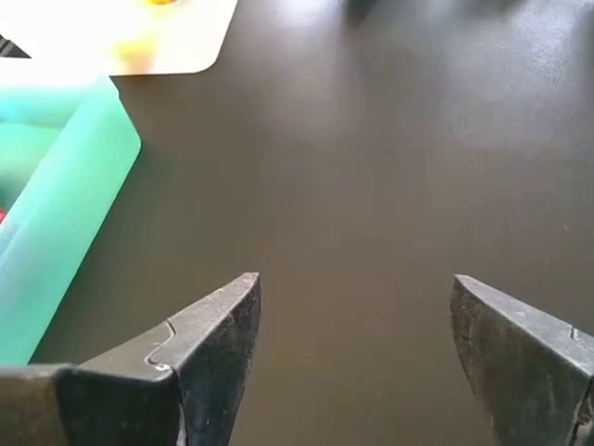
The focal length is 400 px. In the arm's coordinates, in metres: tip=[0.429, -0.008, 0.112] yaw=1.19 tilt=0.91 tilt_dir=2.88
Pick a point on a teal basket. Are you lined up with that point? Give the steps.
Teal basket: at (43, 236)
Where the gripper would land if it went straight down: (371, 379)
Gap right in the picture ≈ -0.185 m
Gap up in the picture ≈ 0.078 m
Picture right, in the arm's axes = (cos(yaw), sin(yaw)) = (cos(1.19), sin(1.19)) = (0.372, 0.928)
Picture up, in the arm's axes = (-sin(yaw), cos(yaw)) = (-0.928, 0.372)
Move = gap right × picture right + gap up × picture up = -0.185 × (0.372, 0.928) + 0.078 × (-0.928, 0.372) = (-0.141, -0.143) m
Goal = tip + move = (0.429, -0.008) + (-0.141, -0.143) = (0.288, -0.151) m
Length of the move = √((-0.141)² + (-0.143)²) = 0.201 m
Lined up (within 0.02 m)? 0.201 ≥ 0.02, so no
